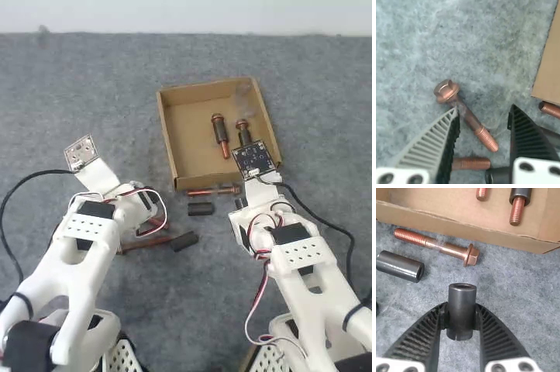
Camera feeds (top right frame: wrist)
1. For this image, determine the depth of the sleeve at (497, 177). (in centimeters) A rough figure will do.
14cm
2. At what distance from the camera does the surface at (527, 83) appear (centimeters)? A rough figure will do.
15cm
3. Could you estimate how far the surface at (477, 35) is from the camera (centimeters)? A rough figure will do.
14cm
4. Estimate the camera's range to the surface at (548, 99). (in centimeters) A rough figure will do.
13cm
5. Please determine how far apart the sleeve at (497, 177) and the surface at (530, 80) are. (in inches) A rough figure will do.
3in
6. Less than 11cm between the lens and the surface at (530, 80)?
no
